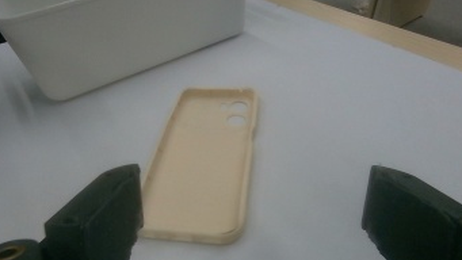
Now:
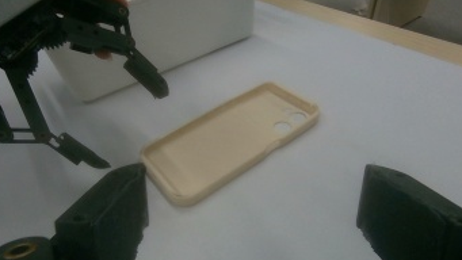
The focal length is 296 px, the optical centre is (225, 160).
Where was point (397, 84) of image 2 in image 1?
[396, 90]
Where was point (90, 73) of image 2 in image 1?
[61, 71]
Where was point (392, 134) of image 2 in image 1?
[388, 147]
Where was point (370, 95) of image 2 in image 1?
[366, 102]
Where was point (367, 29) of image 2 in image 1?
[366, 28]
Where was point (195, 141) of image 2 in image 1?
[172, 149]
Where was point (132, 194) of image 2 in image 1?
on the gripper
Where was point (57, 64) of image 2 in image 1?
[24, 60]
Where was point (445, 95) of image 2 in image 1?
[447, 104]
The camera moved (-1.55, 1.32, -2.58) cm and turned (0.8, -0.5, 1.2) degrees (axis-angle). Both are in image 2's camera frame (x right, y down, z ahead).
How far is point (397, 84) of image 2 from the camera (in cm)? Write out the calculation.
Same point in image 1: (396, 90)
Lens distortion: small
Corrected for the turn = (396, 90) rotated by (-0.8, 0.5, -1.2) degrees = (397, 90)
Disparity in y = 90 − 84 = 6 px, too small to triangulate
Estimated depth ≈ 32.1 cm
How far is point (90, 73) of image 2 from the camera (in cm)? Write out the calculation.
Same point in image 1: (61, 71)
Lens distortion: small
Corrected for the turn = (61, 71) rotated by (-0.8, 0.5, -1.2) degrees = (63, 79)
Disparity in x = 63 − 90 = -27 px
Pixels from centre = 63 − 225 = -162 px
Depth = (focal length × move right − pixels from centre × move ahead) / disparity = (296 × (-1.55) − (-162) × (-2.58)) / (-27) = (-458.8 − 417.96) / (-27) = -876.76 / (-27) = 32.5 cm
